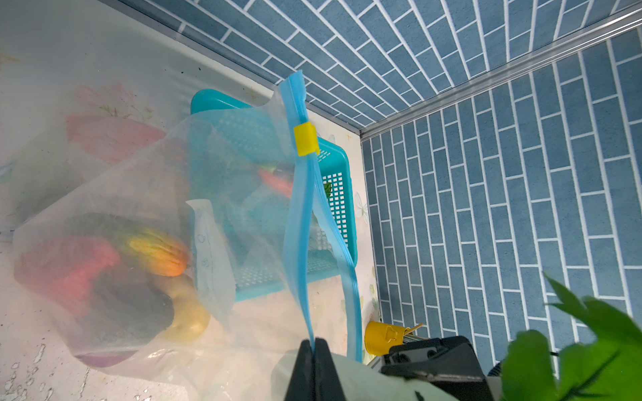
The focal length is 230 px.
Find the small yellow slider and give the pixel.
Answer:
(306,140)

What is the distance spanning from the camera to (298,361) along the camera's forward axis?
0.075 m

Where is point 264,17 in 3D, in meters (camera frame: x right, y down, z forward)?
(-0.099, -0.293, 0.410)

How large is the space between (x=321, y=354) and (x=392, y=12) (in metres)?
0.531

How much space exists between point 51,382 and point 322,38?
614 mm

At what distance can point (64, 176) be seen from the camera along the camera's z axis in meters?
0.257

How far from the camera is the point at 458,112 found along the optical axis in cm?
72.4

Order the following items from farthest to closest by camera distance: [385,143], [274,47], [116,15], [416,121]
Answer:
[385,143], [416,121], [274,47], [116,15]

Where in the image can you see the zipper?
(295, 208)

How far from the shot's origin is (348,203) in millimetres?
515

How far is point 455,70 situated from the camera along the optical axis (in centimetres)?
63.3

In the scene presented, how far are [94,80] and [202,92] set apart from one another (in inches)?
5.80

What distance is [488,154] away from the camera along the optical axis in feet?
2.199

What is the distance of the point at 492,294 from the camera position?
0.644m

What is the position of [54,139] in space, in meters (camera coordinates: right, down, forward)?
(-0.313, -0.067, 0.257)

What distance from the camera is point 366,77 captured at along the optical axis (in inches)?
23.81

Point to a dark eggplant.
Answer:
(131, 305)

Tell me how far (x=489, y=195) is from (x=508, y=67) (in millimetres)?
313

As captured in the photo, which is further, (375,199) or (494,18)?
(375,199)

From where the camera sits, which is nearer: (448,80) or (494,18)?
(494,18)
